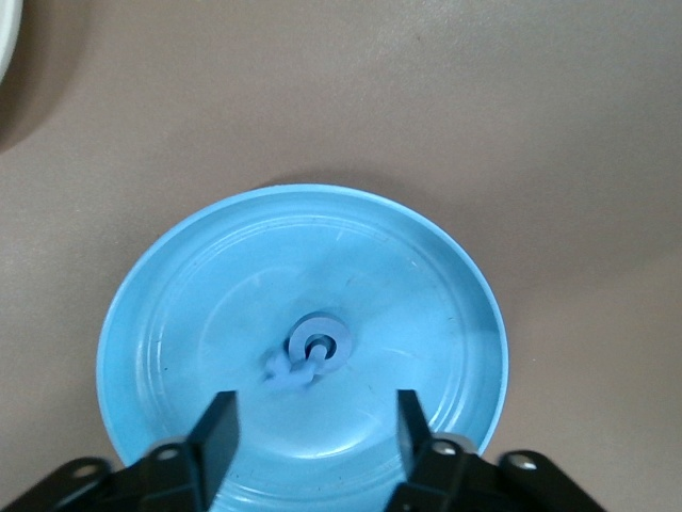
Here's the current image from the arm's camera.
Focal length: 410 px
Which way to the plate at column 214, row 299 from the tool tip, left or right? left
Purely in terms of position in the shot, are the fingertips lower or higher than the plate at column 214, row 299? lower
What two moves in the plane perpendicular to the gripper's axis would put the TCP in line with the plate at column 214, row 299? 5.2 centimeters to the left; 3.5 centimeters up
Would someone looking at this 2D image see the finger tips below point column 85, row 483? no
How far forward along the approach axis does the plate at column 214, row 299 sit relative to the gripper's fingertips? 4.3 centimeters
